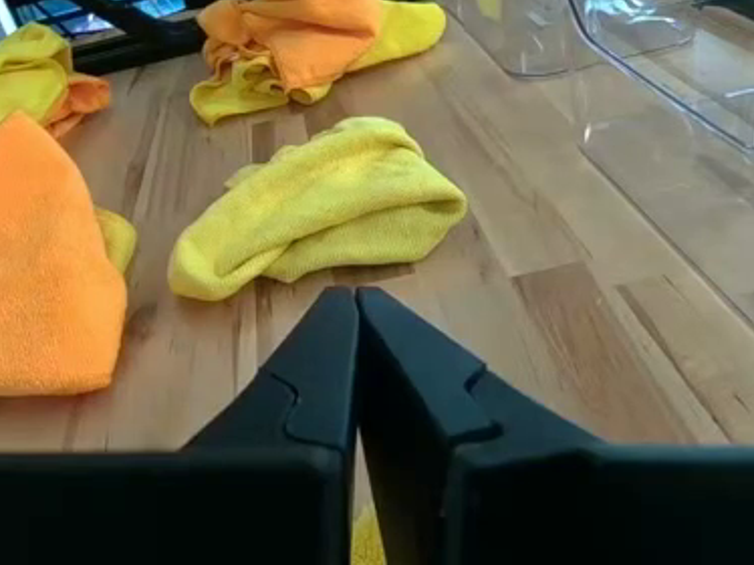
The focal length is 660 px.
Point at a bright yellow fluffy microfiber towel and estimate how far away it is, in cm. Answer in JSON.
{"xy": [347, 202], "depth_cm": 35.0}
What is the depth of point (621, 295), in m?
0.31
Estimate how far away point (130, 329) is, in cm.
36.7
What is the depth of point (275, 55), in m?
0.55
